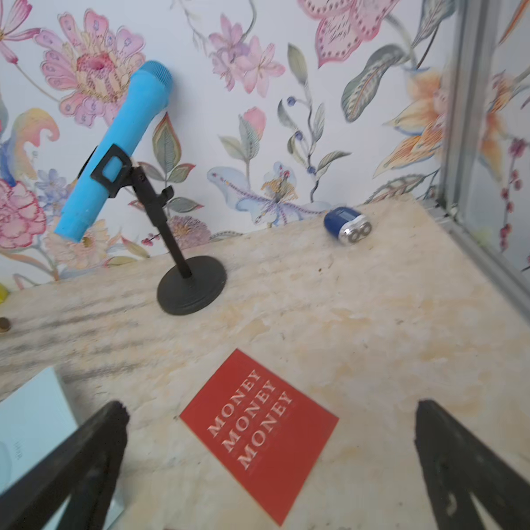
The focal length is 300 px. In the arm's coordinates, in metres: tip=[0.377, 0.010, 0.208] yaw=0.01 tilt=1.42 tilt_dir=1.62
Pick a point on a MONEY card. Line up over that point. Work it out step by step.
MONEY card: pixel (259, 431)
Going straight down, the gripper lands: below the image
Offset right in the image ≈ -0.062 m
Offset up in the image ≈ 0.096 m
Image right, in the arm's axes = (cos(yaw), sin(yaw)) = (cos(0.01), sin(0.01)) = (1.000, 0.010)
Image up, in the arm's axes = (-sin(yaw), cos(yaw)) = (-0.010, 1.000)
Move = offset right * image right + offset up * image up = -0.062 * (1.000, 0.010) + 0.096 * (-0.010, 1.000) = (-0.063, 0.095) m
Target = tip + move = (0.377, 0.010) + (-0.063, 0.095) = (0.314, 0.105) m
Distance to move = sqrt((-0.063)^2 + 0.095^2) = 0.114 m
Lined up to begin with (within 0.02 m)? 0.114 >= 0.02, so no
